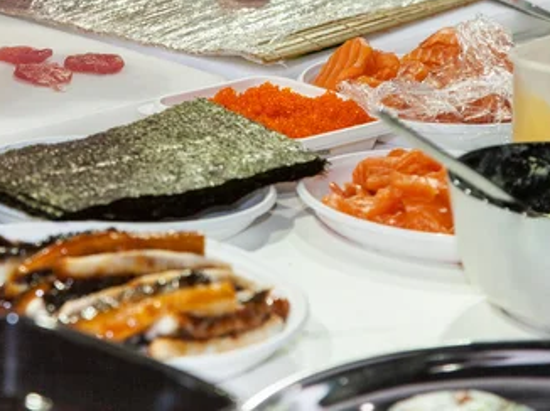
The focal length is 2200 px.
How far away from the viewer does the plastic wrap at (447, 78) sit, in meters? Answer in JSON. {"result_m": 1.261}
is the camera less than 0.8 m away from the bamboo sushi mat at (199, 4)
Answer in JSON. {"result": false}
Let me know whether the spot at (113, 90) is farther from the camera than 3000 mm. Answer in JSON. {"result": false}
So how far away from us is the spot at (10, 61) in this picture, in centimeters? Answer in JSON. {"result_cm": 135.1}
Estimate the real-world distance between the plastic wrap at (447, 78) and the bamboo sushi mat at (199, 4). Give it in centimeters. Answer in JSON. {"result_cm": 25.2}
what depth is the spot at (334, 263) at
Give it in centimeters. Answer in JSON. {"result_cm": 110.3}
